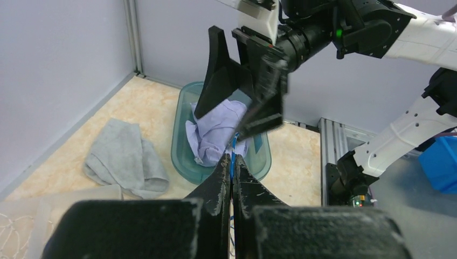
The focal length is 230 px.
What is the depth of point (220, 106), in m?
0.68
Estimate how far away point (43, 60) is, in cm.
52.5
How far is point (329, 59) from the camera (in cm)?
71.9
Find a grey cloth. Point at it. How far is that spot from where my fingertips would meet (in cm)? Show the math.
Where the fingertips would meet: at (232, 159), depth ≈ 14.9 cm
Grey cloth: at (123, 163), depth ≈ 55.5 cm
Ahead = object depth - fingertip depth = 55.5 - 14.9 = 40.6 cm
Right of the fingertips ≈ -26.1 cm
Down from the fingertips ≈ 6.1 cm
Distance = √(ahead² + right² + down²) = √(40.6² + (-26.1)² + 6.1²) = 48.6 cm
